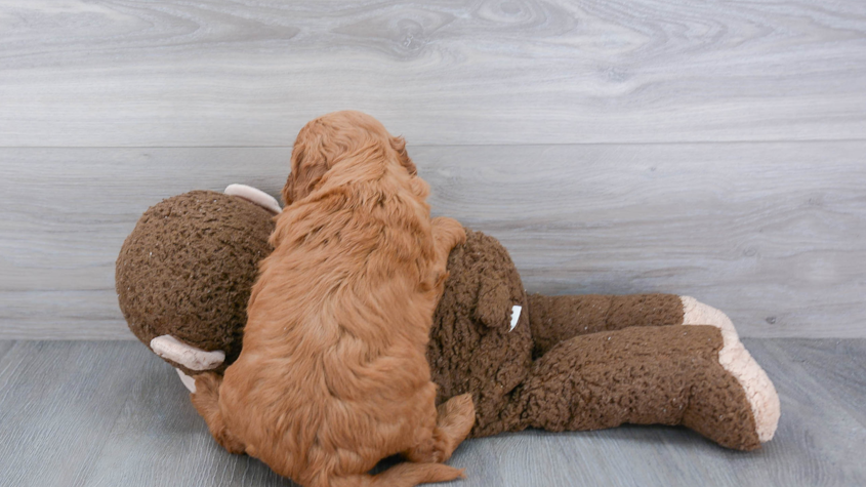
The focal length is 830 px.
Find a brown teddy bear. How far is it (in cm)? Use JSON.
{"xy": [464, 333], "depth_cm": 70.2}
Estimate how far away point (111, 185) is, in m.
0.82
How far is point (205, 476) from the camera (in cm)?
67.2
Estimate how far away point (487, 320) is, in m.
0.69
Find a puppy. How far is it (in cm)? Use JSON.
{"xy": [345, 324], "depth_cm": 60.1}
